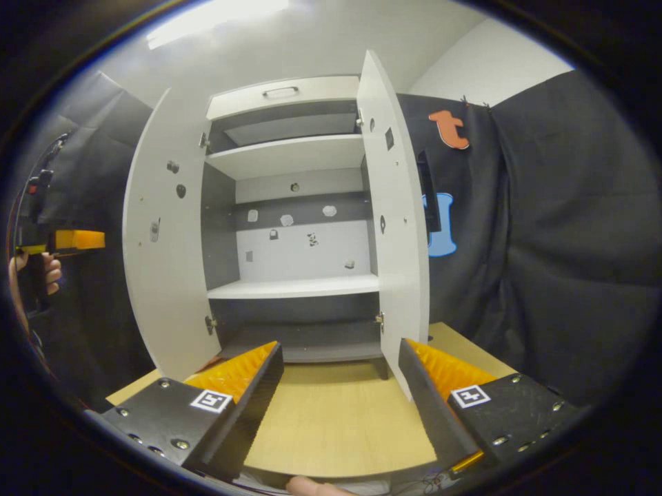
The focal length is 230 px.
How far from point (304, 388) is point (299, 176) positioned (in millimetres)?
810

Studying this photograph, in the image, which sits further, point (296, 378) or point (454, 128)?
point (454, 128)

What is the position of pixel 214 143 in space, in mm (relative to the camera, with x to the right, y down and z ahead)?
(-371, -377, 556)

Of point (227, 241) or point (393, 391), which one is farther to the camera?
point (227, 241)

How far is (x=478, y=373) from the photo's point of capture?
78 mm

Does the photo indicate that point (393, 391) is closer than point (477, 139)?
Yes

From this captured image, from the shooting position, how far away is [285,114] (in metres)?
0.570

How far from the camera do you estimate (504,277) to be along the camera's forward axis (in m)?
0.831

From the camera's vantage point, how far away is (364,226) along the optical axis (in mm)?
802

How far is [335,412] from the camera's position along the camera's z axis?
0.376 m

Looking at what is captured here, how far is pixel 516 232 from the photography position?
759 millimetres

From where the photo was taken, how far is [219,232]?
658 mm

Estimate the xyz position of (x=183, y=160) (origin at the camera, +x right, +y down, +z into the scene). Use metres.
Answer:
(-0.359, -0.244, 0.408)

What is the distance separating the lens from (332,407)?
1.309 ft

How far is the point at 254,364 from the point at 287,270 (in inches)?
27.93

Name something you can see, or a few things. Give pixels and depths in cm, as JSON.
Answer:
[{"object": "small stickers", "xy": [312, 239], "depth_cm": 80.9}, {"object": "shoe cabinet", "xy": [289, 158], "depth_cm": 64.5}]

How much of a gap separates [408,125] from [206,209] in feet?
2.931

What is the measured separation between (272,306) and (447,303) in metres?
0.771
